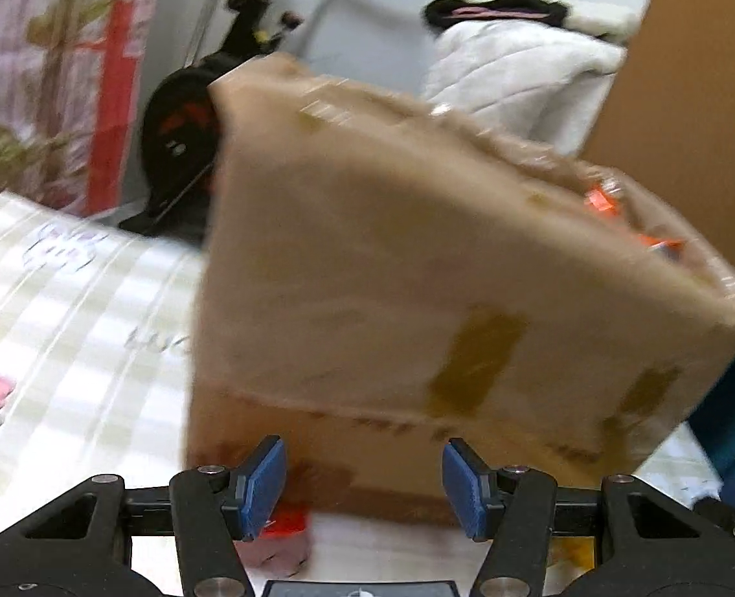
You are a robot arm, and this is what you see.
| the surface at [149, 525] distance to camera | 9 cm |
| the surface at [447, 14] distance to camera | 89 cm |
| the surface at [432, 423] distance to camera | 24 cm |
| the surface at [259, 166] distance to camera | 17 cm |
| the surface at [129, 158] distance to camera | 134 cm |
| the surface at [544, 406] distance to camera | 24 cm |
